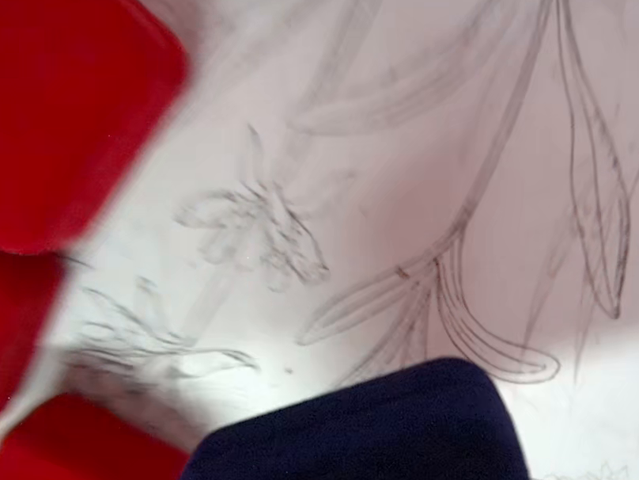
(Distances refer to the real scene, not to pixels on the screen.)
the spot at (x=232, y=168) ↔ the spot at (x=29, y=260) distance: 5 cm
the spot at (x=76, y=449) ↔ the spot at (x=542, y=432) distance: 12 cm
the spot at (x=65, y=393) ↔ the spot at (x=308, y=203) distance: 9 cm
